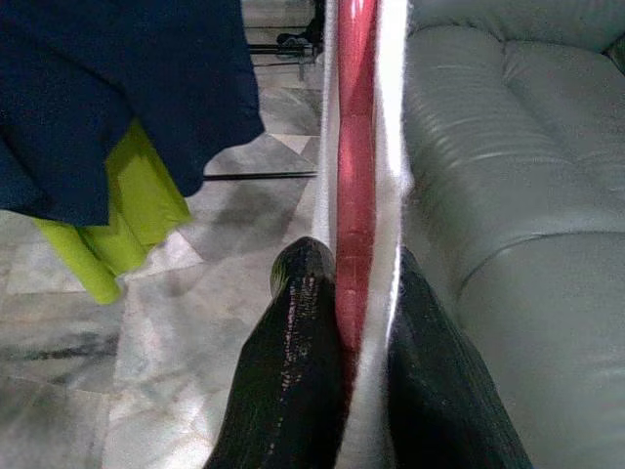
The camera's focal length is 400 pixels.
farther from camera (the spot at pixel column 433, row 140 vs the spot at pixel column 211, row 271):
spot at pixel column 211, row 271
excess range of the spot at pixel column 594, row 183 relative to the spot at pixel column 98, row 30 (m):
0.12
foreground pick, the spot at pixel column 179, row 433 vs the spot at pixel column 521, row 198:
spot at pixel column 521, row 198
